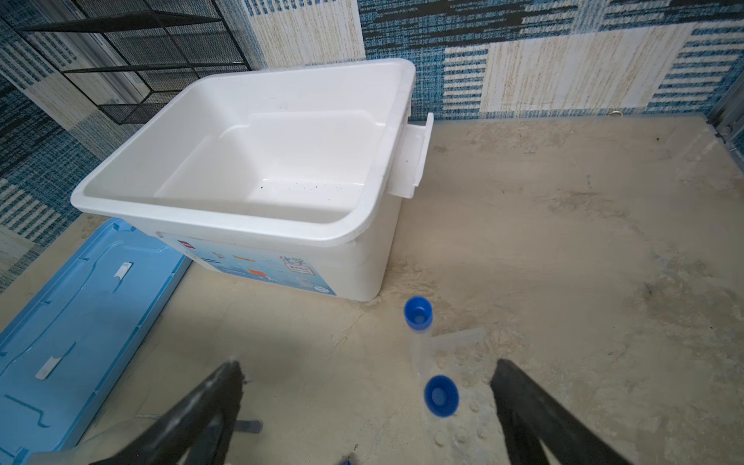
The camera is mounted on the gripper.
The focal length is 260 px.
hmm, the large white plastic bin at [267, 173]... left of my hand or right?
left
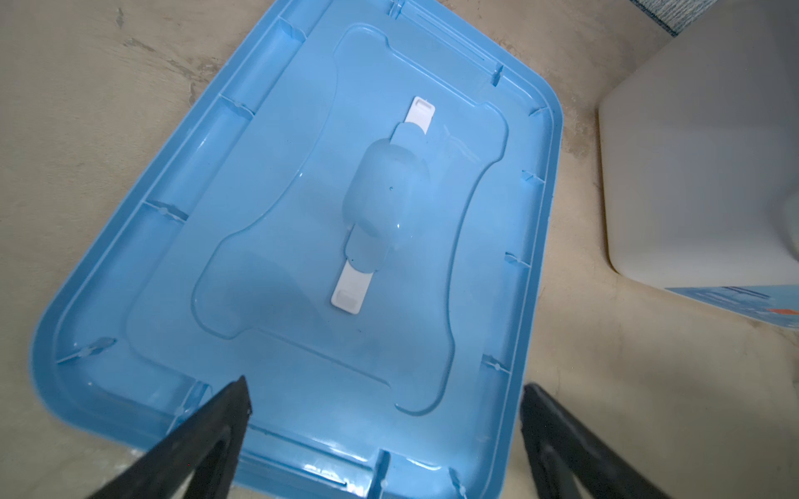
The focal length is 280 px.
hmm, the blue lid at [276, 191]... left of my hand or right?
left
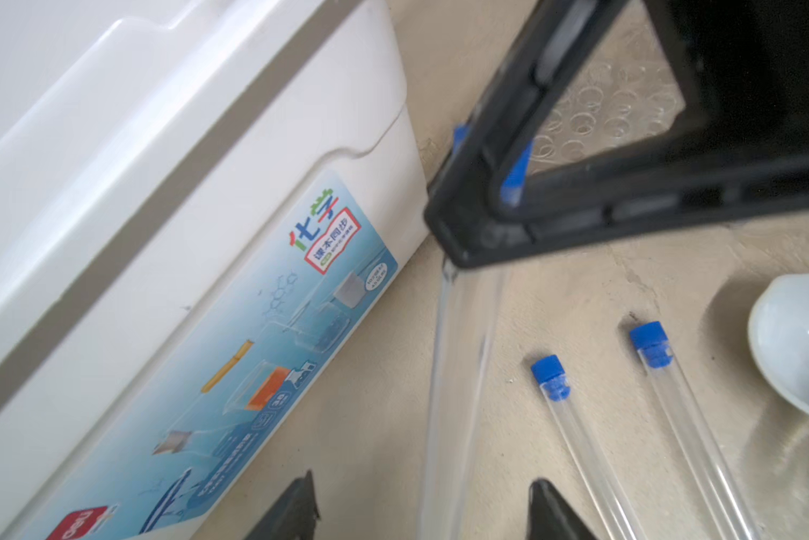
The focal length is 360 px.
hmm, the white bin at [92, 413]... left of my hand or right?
left
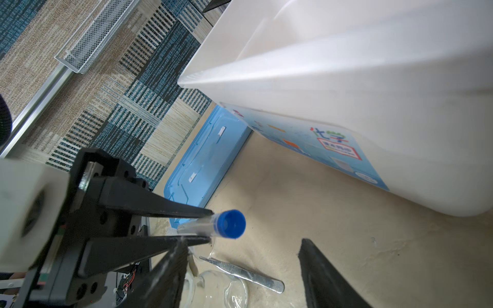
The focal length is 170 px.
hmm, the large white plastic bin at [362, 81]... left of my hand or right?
right
